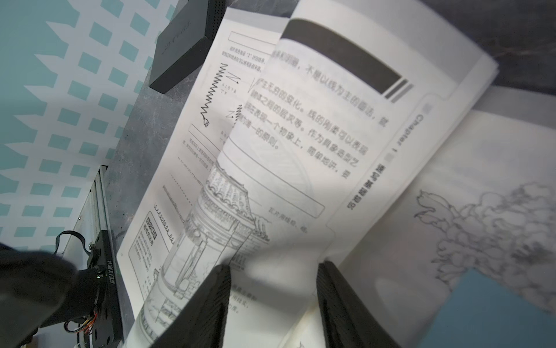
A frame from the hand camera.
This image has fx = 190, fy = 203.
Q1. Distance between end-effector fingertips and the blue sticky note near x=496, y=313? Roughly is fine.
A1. 9 cm

